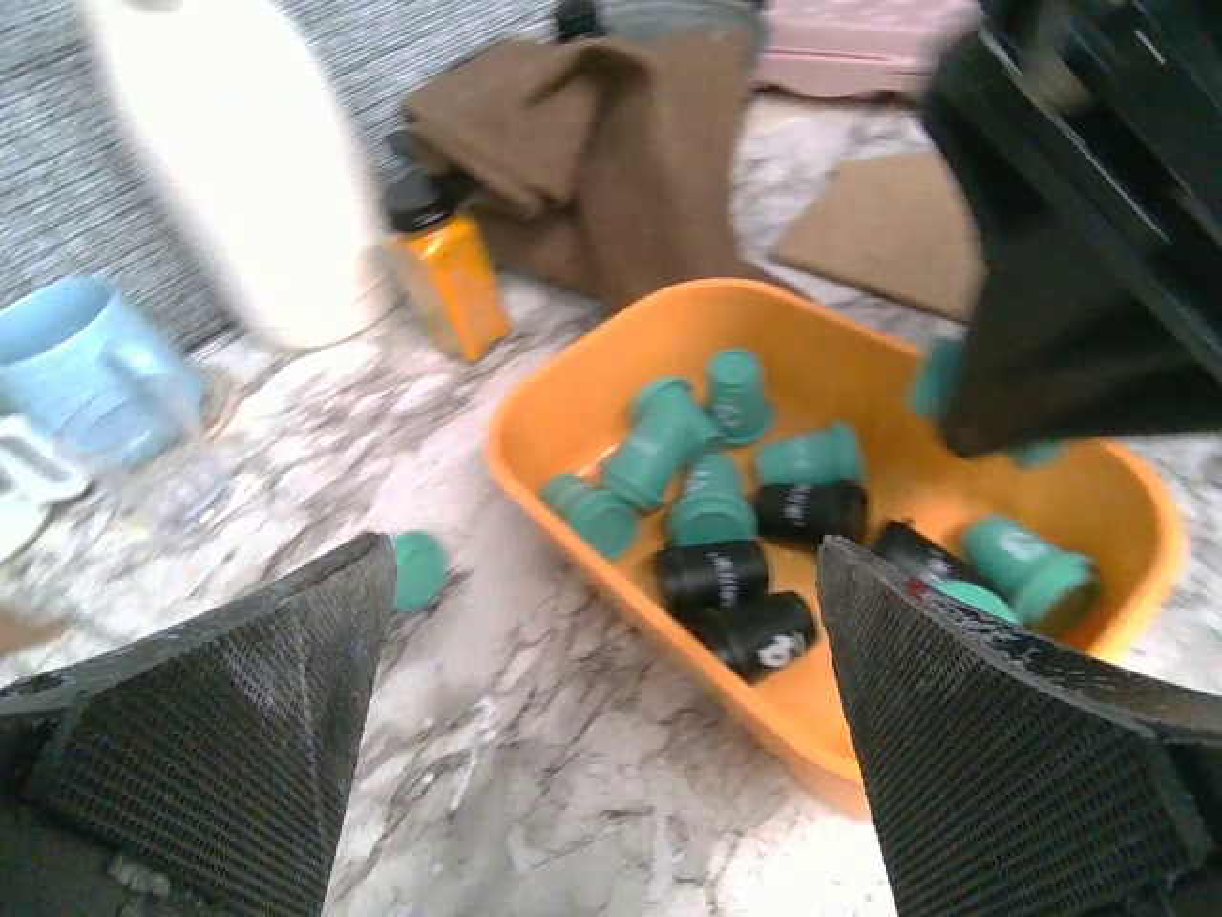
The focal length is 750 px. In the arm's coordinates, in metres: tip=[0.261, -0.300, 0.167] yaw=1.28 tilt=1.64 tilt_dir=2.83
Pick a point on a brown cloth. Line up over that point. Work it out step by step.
Brown cloth: pixel (596, 144)
Spot straight below the gripper: (680, 825)
Offset right in the picture ≈ -0.010 m
Offset up in the picture ≈ 0.317 m
Picture right, in the arm's axes = (cos(yaw), sin(yaw)) = (cos(1.28), sin(1.28)) = (0.287, 0.958)
Picture up, in the arm's axes = (-sin(yaw), cos(yaw)) = (-0.958, 0.287)
Move = offset right * picture right + offset up * picture up = -0.010 * (0.287, 0.958) + 0.317 * (-0.958, 0.287) = (-0.307, 0.081) m
New position = tip + move = (0.261, -0.300) + (-0.307, 0.081) = (-0.046, -0.219) m
Length of the move = sqrt((-0.307)^2 + 0.081^2) = 0.318 m
Already lined up (within 0.02 m)? 0.318 >= 0.02, so no
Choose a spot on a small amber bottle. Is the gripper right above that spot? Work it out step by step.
Small amber bottle: pixel (440, 256)
Spot straight below the gripper: (680, 825)
Offset right in the picture ≈ -0.107 m
Offset up in the picture ≈ 0.283 m
Picture right, in the arm's axes = (cos(yaw), sin(yaw)) = (cos(1.28), sin(1.28)) = (0.287, 0.958)
Picture up, in the arm's axes = (-sin(yaw), cos(yaw)) = (-0.958, 0.287)
Move = offset right * picture right + offset up * picture up = -0.107 * (0.287, 0.958) + 0.283 * (-0.958, 0.287) = (-0.302, -0.021) m
New position = tip + move = (0.261, -0.300) + (-0.302, -0.021) = (-0.041, -0.321) m
Length of the move = sqrt((-0.302)^2 + (-0.021)^2) = 0.303 m
Lined up (within 0.02 m)? 0.303 >= 0.02, so no
